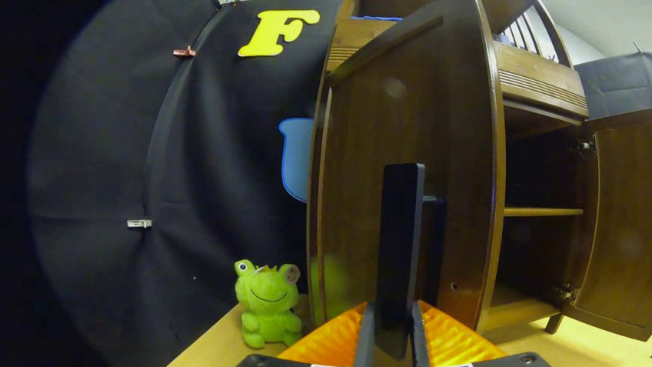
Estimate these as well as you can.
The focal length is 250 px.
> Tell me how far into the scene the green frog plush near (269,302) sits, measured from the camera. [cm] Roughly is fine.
Approximately 46cm.
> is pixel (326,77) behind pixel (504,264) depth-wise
No
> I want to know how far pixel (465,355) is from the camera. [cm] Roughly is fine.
6cm.
